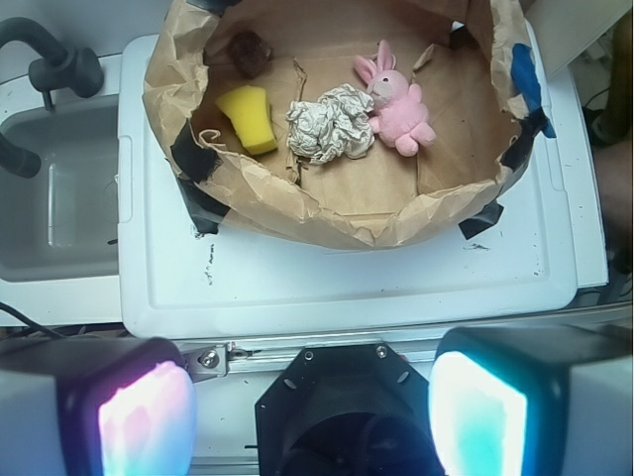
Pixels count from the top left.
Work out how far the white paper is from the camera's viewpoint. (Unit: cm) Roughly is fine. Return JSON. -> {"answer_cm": 25}
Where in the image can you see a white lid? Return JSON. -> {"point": [347, 288]}
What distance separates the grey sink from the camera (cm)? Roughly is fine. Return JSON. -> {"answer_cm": 33}
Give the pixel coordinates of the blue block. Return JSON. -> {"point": null}
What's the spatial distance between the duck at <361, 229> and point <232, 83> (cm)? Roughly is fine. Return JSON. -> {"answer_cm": null}
